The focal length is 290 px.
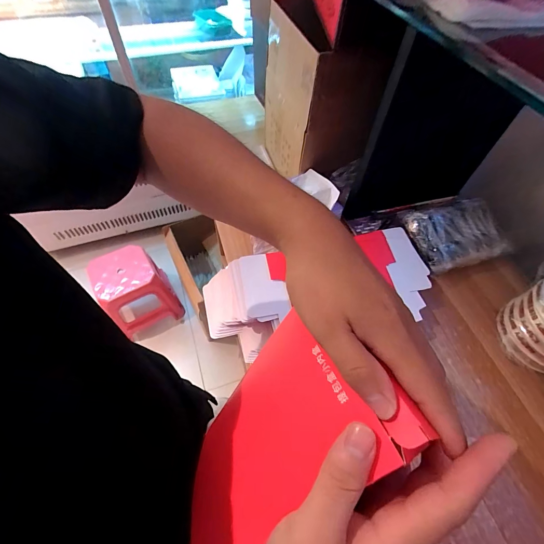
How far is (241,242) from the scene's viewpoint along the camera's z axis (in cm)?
64.3

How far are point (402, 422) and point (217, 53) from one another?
154.7 centimetres

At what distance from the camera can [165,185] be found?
0.851ft

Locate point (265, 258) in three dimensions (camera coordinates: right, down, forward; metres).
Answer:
(-0.012, -0.024, 0.528)

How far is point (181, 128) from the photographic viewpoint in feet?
0.767

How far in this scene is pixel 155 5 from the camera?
56.27 inches

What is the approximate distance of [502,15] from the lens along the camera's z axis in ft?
0.774

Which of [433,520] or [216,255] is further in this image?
[216,255]

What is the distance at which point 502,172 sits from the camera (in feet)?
2.182

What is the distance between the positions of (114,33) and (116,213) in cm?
75.6

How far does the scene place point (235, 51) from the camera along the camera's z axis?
3.985 ft

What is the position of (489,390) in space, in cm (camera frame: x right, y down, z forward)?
(36.6, 19.9, 49.5)

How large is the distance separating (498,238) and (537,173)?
0.622 feet

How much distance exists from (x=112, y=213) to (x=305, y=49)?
1.206 meters

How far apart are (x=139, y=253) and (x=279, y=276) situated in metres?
0.912

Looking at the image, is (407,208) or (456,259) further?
(407,208)

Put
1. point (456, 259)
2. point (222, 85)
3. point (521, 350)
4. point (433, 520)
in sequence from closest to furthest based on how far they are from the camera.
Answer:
point (433, 520) < point (521, 350) < point (456, 259) < point (222, 85)

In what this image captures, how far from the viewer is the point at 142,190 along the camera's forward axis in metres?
1.362

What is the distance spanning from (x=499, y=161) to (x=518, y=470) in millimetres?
591

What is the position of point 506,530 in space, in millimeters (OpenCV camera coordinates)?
(311, 343, 390)

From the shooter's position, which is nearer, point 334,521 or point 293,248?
point 334,521

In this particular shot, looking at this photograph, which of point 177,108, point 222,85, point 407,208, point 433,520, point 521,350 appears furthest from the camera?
point 222,85

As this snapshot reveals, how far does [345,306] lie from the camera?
0.537 ft
